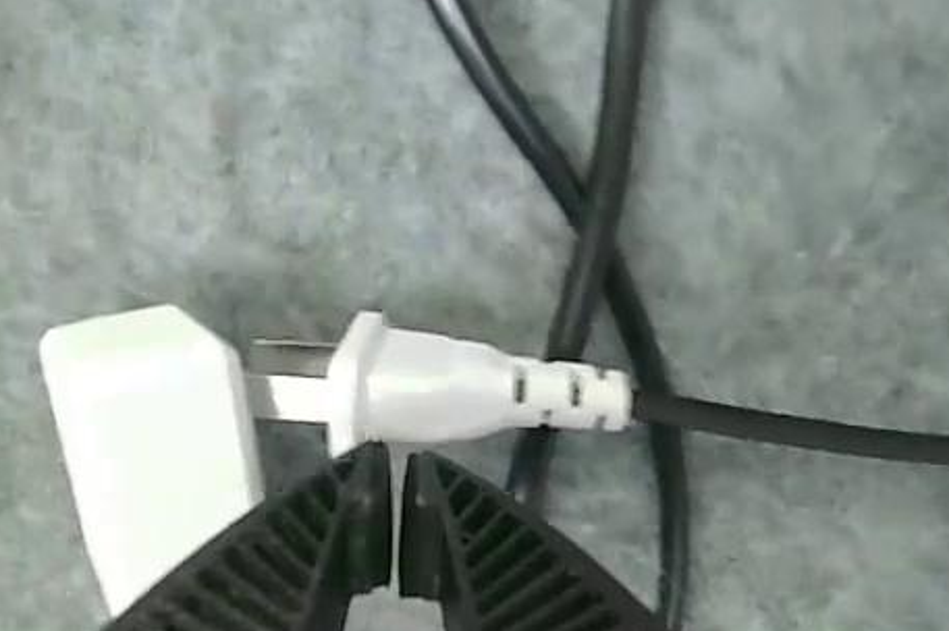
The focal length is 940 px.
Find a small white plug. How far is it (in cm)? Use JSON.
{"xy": [146, 387], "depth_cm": 12.9}
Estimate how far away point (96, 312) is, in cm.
15.8
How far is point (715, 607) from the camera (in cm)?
15.4
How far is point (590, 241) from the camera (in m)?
0.140
